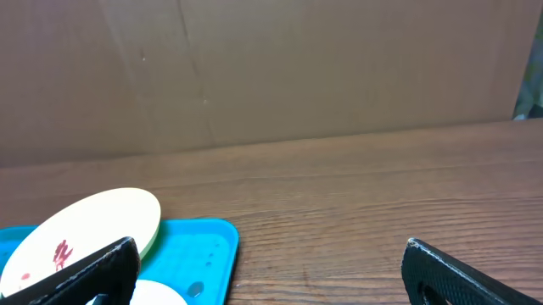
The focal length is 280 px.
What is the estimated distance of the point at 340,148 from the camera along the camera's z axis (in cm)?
56.4

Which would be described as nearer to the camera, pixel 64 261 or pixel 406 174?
pixel 64 261

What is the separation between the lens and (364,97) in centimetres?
58.3

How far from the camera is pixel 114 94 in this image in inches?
23.89

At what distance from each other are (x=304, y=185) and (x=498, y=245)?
0.842ft

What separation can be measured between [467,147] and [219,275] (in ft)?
1.589

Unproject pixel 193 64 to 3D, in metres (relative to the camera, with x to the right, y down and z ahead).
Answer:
(-0.156, -0.180, 0.568)

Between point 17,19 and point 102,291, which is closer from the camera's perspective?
point 102,291

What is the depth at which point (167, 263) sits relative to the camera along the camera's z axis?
33.8 cm

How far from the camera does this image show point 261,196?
17.70 inches

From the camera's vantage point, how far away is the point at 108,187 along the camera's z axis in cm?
54.4

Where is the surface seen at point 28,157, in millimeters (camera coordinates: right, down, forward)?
(-624, 15, 706)

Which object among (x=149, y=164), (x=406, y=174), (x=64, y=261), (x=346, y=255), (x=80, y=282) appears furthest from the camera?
(x=149, y=164)

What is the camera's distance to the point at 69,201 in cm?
51.6

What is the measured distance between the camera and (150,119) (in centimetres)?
63.1

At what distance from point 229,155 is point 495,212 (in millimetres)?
460

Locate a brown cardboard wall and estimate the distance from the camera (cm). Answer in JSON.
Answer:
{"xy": [271, 68], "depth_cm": 56.5}

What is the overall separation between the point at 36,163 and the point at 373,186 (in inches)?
32.63
